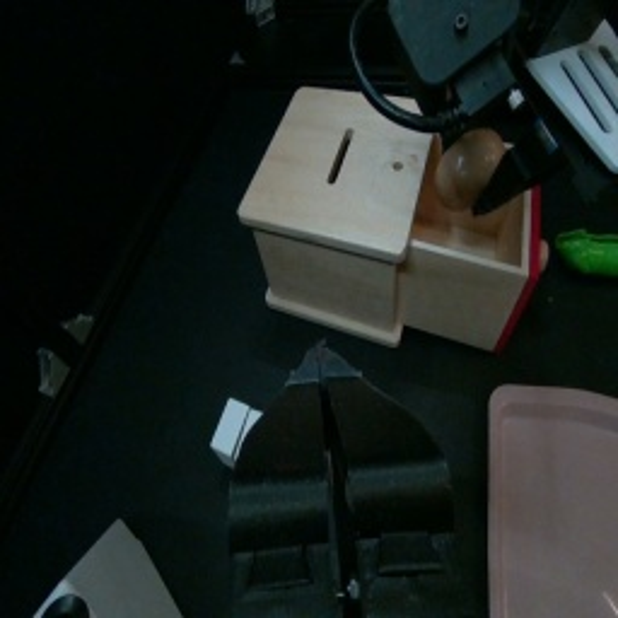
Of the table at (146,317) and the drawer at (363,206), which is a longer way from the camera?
The table
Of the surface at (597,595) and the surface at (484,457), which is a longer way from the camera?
The surface at (484,457)
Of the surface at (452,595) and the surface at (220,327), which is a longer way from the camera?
The surface at (220,327)
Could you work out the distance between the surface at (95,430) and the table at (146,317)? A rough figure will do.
About 12cm
